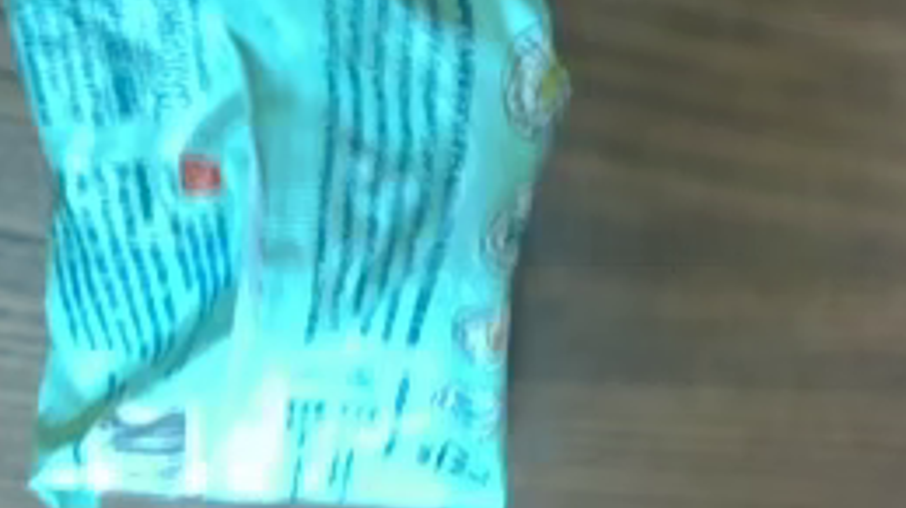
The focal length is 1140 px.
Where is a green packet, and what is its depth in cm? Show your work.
Location: (292, 75)
Opposite edges: (41, 138), (541, 160)
Apparent size = √((541 − 41)² + (160 − 138)²) = 500 px
True size ≈ 5.9 cm
Distance = focal length × true size / apparent size = 1140 × 5.9 / 500 = 13.5 cm
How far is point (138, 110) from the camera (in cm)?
13.2
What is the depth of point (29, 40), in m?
0.126
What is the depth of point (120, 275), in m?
0.143
